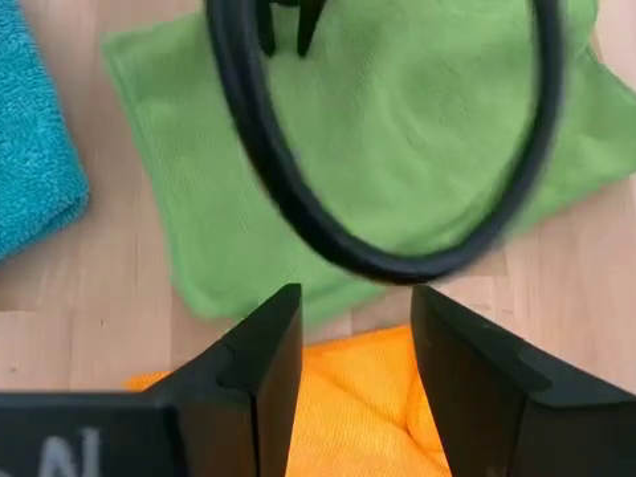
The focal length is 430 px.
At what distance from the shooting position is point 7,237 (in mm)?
190

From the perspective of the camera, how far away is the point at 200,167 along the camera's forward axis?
0.232 metres

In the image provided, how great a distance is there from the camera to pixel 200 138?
236 millimetres

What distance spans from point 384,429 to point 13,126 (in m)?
0.225

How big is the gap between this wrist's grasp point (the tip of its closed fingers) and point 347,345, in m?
0.114

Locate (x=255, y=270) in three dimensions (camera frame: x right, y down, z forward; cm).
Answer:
(-3.3, 1.7, 22.2)

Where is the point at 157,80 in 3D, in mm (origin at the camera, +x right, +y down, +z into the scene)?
(-91, -89, 241)

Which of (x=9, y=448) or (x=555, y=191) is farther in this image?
(x=555, y=191)

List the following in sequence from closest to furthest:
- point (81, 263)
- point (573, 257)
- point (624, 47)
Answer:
point (81, 263) → point (573, 257) → point (624, 47)

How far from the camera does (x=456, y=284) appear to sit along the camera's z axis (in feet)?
0.769

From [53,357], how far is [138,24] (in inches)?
7.39

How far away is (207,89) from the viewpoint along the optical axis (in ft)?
0.795

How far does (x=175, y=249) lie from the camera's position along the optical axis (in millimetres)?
221

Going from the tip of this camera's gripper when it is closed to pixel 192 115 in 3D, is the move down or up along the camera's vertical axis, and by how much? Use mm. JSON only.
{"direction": "up", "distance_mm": 87}

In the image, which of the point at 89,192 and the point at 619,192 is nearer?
the point at 89,192

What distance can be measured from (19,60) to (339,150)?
164 millimetres

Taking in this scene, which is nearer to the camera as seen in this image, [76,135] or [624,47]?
[76,135]

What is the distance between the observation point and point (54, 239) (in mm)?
215

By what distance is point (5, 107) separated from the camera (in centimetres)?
20.1

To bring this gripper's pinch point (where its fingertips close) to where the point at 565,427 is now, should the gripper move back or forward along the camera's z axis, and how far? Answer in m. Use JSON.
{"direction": "back", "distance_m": 0.062}

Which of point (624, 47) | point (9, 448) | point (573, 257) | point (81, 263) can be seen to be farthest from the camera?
point (624, 47)

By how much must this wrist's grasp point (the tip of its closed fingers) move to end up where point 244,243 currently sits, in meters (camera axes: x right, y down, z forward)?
(-0.050, -0.016, 0.116)

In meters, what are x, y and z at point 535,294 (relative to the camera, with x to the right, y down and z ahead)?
(0.123, 0.032, 0.239)

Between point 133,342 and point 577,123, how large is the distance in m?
0.277

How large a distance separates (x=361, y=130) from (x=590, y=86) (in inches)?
5.88

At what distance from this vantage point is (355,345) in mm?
218

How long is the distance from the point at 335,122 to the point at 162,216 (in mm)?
109
